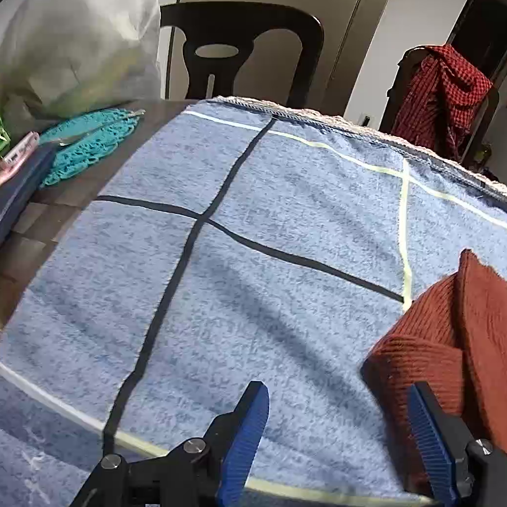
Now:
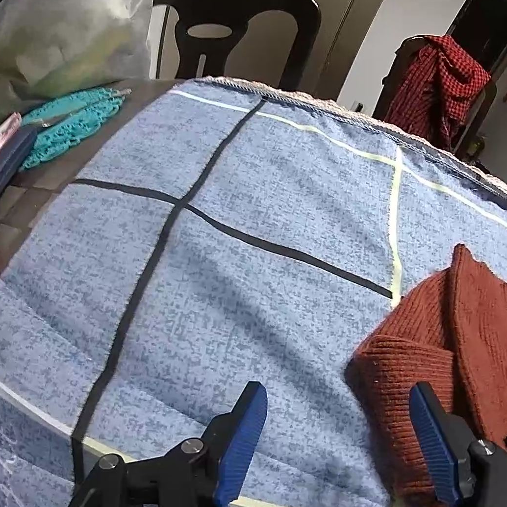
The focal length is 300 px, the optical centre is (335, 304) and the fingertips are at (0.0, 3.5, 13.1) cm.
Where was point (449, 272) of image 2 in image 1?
[457, 277]
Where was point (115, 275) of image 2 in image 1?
[143, 285]
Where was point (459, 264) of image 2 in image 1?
[466, 268]
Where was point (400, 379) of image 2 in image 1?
[412, 374]
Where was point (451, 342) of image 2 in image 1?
[460, 341]
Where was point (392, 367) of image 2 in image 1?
[405, 363]
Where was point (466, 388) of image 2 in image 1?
[475, 384]
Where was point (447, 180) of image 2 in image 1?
[453, 189]
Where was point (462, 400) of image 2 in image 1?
[471, 395]
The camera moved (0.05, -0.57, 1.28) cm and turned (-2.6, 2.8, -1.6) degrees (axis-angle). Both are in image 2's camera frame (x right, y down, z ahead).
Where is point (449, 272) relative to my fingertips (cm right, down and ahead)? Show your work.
In image 1: (457, 277)
Lens distortion: small
With the camera's turn undone = (457, 277) rotated by (2.6, -2.8, 1.6) degrees = (442, 267)
Shift in x = 442 - 449 = -7 px, too small to triangulate
Estimated depth: about 21.5 cm
Right of the camera: about 8.6 cm
Down from the camera: about -2.4 cm
From the fingertips = (right, down, depth) - fingertips = (8.6, -2.4, 21.5) - (0.0, 3.5, 13.1) = (8.6, -5.9, 8.4) cm
Between the fingers? no
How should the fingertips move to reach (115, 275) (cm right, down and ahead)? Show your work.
In image 1: (143, 285)
Lens distortion: too large to triangulate
Estimated depth: about 13.1 cm
Right of the camera: about -12.0 cm
Down from the camera: about -1.6 cm
From the fingertips = (right, down, depth) - fingertips = (-12.0, -1.6, 13.1) - (0.0, 3.5, 13.1) = (-12.0, -5.1, 0.0) cm
Between the fingers? no
